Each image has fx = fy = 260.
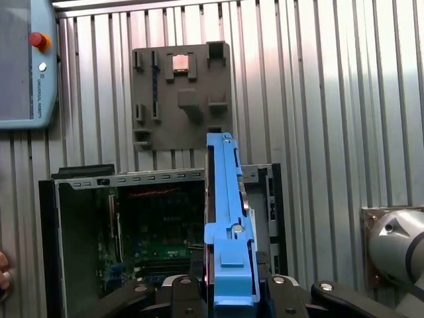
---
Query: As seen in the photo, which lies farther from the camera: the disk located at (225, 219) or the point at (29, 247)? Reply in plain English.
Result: The point at (29, 247) is farther.
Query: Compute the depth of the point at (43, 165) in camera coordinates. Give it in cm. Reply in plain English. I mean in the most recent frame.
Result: It's about 57.3 centimeters away.
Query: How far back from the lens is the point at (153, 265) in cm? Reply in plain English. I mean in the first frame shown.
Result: 53.0 centimeters from the camera.
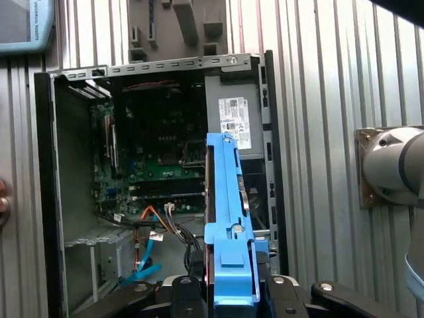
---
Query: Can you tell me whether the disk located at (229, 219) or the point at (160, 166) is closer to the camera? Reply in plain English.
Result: That would be the disk located at (229, 219).
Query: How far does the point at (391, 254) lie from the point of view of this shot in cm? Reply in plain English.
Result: It's 53.2 centimeters away.
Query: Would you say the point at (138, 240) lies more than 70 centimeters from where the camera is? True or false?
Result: False.
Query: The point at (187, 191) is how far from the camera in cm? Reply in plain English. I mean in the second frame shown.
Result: Somewhere near 52.3 centimeters.
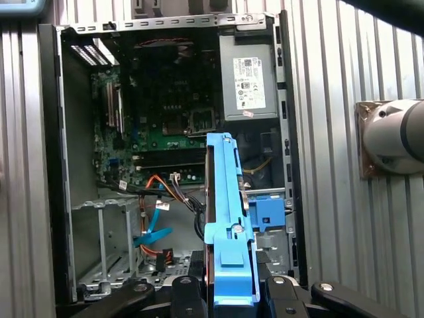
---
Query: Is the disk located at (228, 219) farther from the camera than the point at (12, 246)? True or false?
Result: False.
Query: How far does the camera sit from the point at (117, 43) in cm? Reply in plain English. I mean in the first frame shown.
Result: Estimated at 56.9 centimeters.
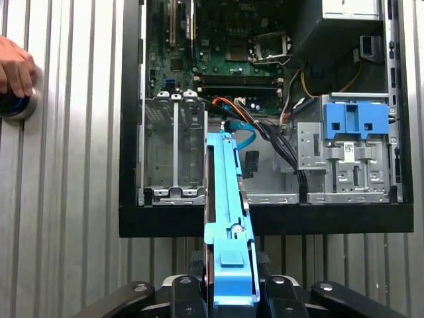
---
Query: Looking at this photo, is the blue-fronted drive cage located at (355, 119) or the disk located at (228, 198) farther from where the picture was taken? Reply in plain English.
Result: Looks like the blue-fronted drive cage.
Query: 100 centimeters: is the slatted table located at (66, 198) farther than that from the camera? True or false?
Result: False.
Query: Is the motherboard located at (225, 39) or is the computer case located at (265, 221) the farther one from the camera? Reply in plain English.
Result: My answer is the motherboard.
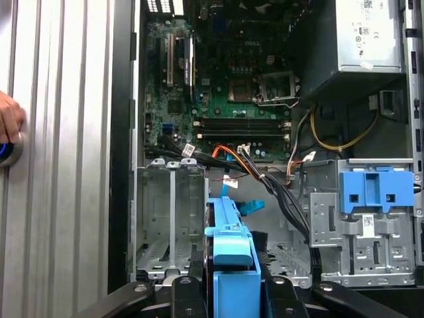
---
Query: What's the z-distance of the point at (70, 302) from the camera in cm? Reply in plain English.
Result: Roughly 42.5 centimeters from the viewpoint.
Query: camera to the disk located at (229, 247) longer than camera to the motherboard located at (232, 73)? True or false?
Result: False.
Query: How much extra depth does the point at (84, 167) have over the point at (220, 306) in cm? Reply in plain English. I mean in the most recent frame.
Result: 33.1 centimeters behind.
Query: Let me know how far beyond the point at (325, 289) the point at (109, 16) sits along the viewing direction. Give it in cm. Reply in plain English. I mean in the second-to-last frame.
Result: Approximately 38.8 centimeters.
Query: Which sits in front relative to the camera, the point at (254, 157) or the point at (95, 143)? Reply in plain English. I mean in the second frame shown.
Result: It looks like the point at (254, 157) is nearer.
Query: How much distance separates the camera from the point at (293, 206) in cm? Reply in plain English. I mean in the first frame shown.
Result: Its depth is about 54.4 centimeters.
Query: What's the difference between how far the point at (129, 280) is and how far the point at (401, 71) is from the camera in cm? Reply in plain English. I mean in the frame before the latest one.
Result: Estimated 13.0 centimeters.
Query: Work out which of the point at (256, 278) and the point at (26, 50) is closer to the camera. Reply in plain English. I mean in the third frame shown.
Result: The point at (256, 278) is nearer the lens.
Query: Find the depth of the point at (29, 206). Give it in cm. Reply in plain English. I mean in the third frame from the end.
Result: Roughly 53.8 centimeters.
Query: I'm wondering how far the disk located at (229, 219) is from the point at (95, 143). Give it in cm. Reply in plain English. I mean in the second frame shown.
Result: Somewhere around 47.6 centimeters.
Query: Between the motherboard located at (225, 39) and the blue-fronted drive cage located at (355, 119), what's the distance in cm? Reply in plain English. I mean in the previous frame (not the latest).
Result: Around 27.7 centimeters, point to point.
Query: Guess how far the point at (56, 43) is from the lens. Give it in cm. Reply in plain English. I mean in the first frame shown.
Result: About 54.4 centimeters from the camera.
